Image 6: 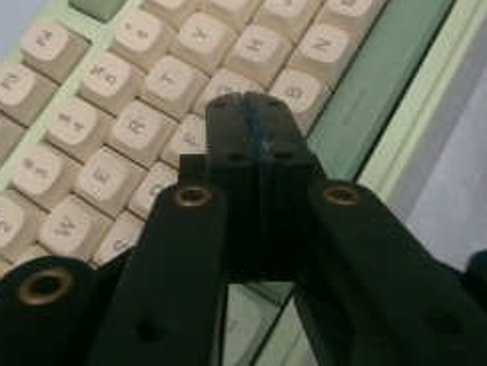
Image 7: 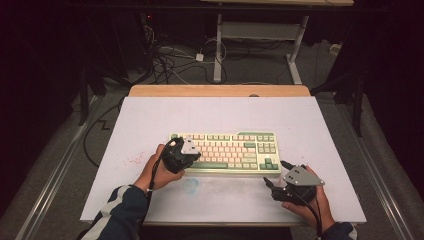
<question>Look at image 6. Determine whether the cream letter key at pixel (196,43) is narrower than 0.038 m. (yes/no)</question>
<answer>yes</answer>
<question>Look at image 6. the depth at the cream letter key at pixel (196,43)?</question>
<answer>0.144 m</answer>
